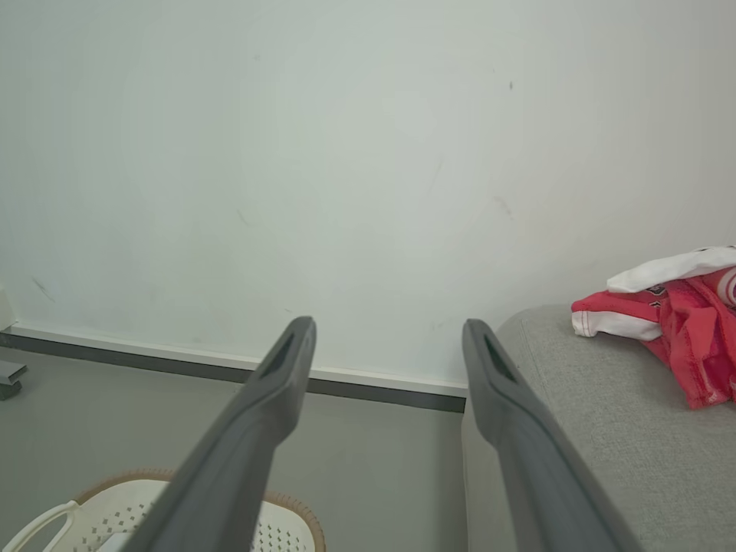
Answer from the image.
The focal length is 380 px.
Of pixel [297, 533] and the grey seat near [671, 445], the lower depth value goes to the grey seat near [671, 445].
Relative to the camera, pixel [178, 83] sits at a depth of 58.9cm.
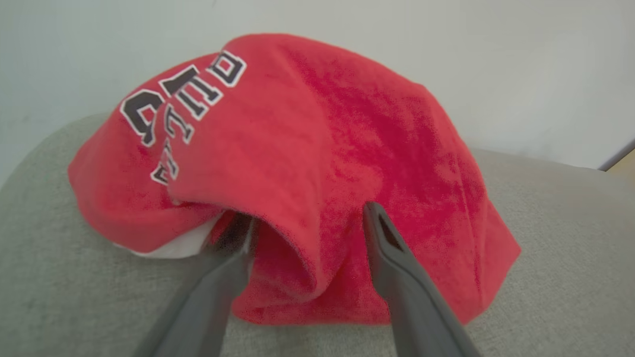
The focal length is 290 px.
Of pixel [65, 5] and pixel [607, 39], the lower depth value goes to pixel [65, 5].
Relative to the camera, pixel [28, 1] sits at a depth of 22.9cm.
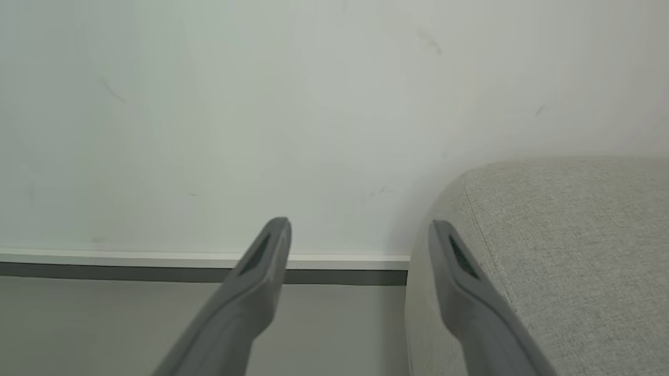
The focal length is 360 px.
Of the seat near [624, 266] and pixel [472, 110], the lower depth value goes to the seat near [624, 266].
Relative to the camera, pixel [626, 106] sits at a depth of 44.8cm.
